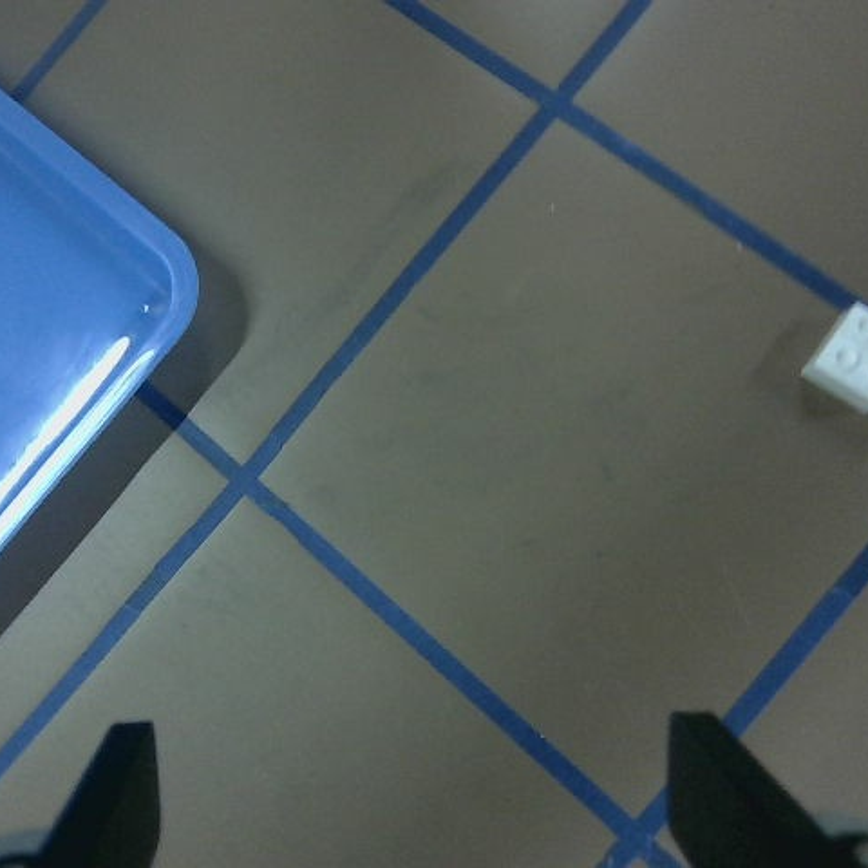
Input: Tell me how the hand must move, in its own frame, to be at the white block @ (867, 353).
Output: 8.1 in to the right; 2.7 in up; 7.9 in forward.
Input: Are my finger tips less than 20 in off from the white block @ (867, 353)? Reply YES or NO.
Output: YES.
